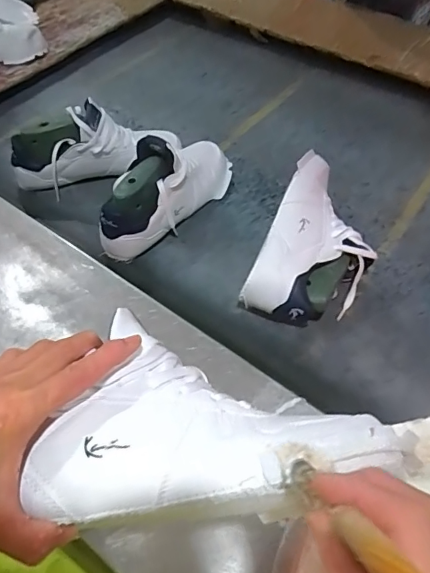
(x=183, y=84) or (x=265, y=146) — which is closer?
(x=265, y=146)

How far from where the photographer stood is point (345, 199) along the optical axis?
79.0 centimetres

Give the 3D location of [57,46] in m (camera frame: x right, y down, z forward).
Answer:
(-0.341, -0.524, 0.971)

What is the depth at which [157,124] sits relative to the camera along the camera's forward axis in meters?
0.887

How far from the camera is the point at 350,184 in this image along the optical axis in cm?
81.3

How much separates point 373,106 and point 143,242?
1.872 ft

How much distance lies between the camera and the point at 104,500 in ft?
0.891

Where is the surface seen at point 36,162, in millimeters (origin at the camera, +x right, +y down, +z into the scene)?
(-281, -197, 717)

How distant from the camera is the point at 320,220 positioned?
65.4 centimetres

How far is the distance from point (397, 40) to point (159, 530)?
3.484ft

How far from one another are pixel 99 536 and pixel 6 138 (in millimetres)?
699

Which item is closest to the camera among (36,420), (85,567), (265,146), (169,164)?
(36,420)

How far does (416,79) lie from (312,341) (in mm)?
648

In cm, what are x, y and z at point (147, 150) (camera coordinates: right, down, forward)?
(-9.8, -19.7, 66.9)

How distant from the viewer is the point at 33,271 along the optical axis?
63.2cm

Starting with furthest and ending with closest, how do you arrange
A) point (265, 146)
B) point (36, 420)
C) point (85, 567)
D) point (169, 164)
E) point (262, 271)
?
point (265, 146) > point (169, 164) > point (262, 271) > point (85, 567) > point (36, 420)

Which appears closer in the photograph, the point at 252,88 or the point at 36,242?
the point at 36,242

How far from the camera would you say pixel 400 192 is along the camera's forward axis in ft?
2.666

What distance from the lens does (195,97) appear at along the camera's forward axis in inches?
38.17

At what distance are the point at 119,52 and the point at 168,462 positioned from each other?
3.339ft

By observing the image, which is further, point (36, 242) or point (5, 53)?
point (5, 53)

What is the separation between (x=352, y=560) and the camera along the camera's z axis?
7.43 inches

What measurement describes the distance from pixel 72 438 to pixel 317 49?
3.341ft
